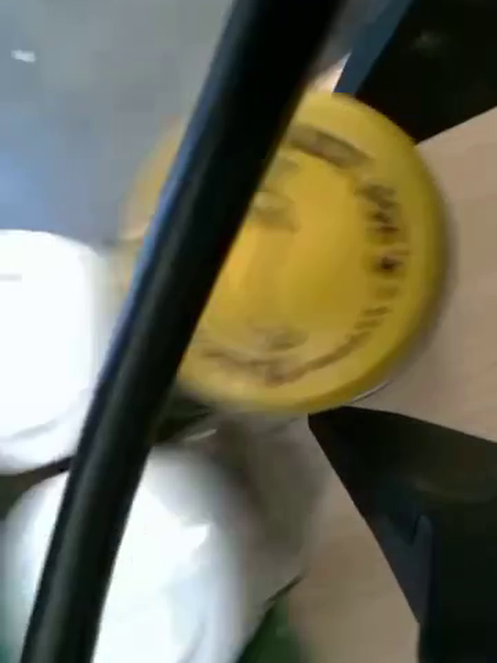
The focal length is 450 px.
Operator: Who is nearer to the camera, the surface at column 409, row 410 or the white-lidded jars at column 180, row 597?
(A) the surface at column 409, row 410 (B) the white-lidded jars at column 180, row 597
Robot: (B) the white-lidded jars at column 180, row 597
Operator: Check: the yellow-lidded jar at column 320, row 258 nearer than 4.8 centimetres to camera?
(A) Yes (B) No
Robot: (B) No
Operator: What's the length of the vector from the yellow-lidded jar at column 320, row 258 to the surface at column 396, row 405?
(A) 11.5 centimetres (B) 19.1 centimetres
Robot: (A) 11.5 centimetres
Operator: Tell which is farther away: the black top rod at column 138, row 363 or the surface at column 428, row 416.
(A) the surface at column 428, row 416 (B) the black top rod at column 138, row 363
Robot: (A) the surface at column 428, row 416
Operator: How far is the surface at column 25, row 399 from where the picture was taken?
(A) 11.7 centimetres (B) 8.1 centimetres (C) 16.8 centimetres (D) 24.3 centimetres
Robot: (B) 8.1 centimetres
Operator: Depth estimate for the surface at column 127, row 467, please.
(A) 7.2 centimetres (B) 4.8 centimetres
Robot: (B) 4.8 centimetres
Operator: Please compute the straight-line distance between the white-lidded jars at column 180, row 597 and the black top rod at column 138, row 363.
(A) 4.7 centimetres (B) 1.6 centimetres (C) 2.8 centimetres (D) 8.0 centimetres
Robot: (A) 4.7 centimetres
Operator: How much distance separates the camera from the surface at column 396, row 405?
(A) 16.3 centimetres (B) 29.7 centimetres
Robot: (A) 16.3 centimetres
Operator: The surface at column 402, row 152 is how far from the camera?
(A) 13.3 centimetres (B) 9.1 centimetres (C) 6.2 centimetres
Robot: (C) 6.2 centimetres
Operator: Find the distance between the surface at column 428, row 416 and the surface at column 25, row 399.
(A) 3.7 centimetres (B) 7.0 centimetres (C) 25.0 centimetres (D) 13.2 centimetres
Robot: (D) 13.2 centimetres
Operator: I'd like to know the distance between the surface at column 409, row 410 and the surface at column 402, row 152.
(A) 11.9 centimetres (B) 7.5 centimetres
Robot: (A) 11.9 centimetres
